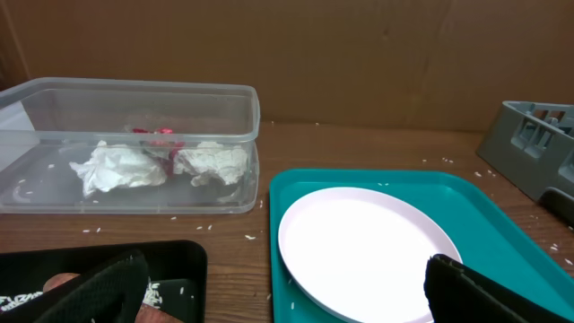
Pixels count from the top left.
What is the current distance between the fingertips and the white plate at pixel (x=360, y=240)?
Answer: About 251 millimetres.
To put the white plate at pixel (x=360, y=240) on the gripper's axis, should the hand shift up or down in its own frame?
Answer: Down.
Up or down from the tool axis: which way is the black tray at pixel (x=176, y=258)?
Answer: Down.
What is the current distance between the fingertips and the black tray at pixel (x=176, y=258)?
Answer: About 198 millimetres.
